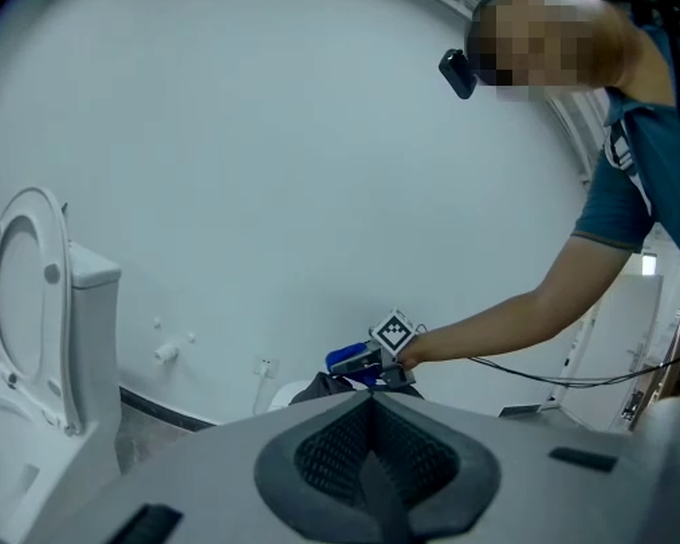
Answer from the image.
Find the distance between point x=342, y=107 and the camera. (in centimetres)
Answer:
63.7 centimetres.
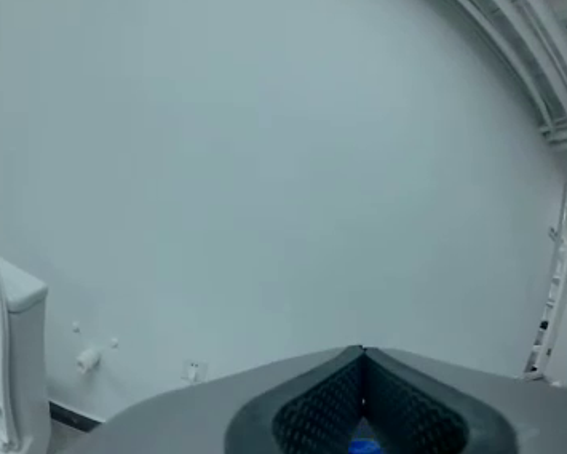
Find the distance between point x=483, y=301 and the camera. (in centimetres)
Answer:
102.0 centimetres.
